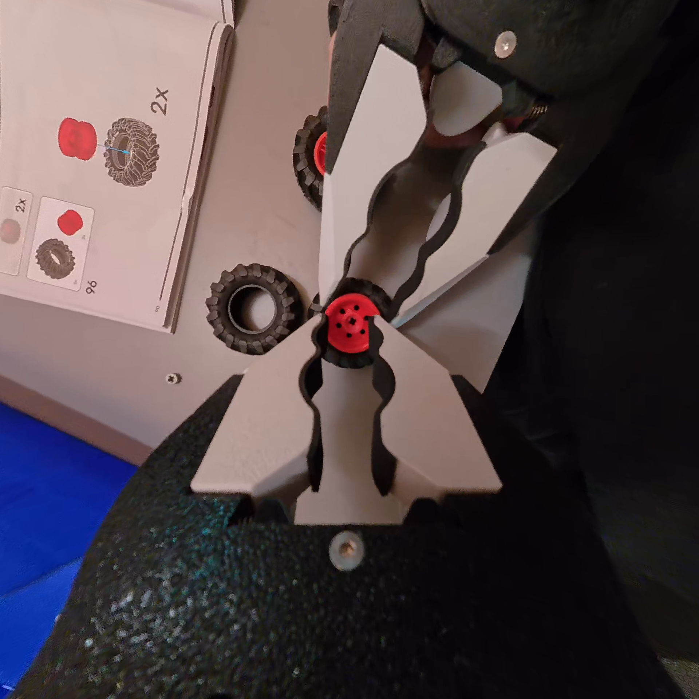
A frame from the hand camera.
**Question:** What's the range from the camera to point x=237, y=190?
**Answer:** Its depth is about 19.1 cm.

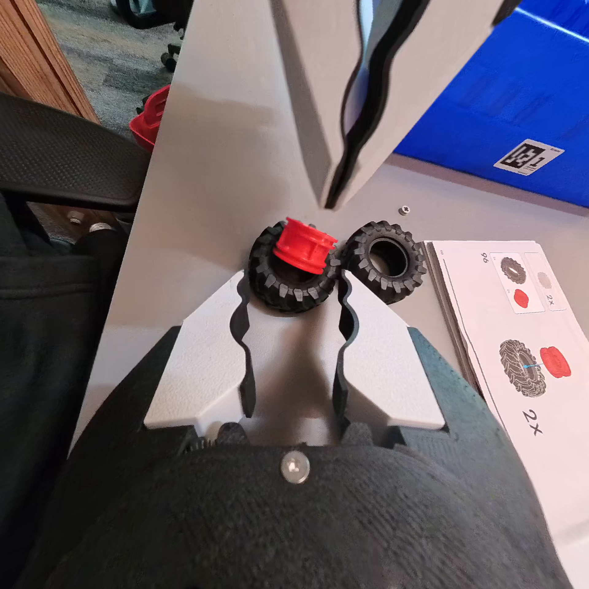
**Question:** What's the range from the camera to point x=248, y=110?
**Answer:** Its depth is about 20.9 cm.

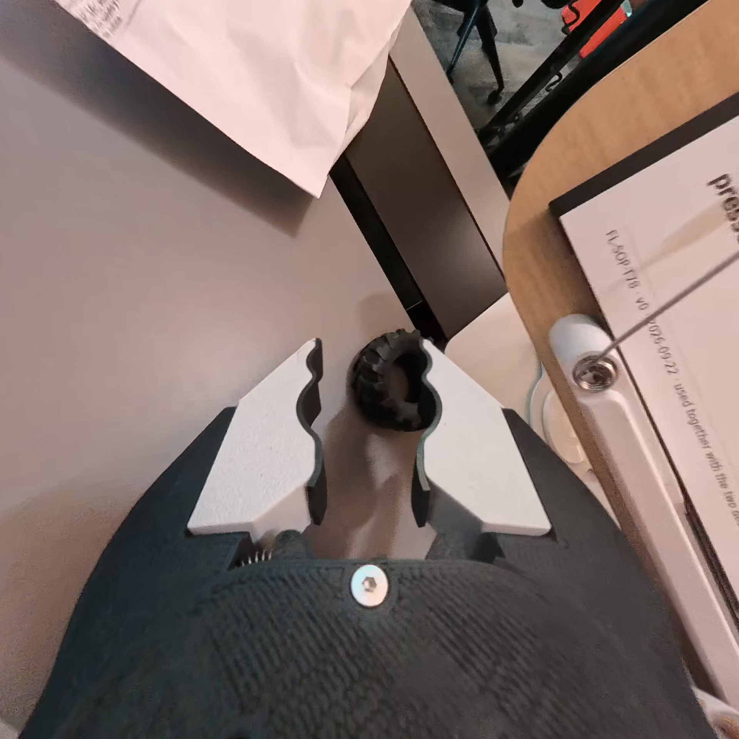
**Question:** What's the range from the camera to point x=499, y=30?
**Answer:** Its depth is about 192.1 cm.

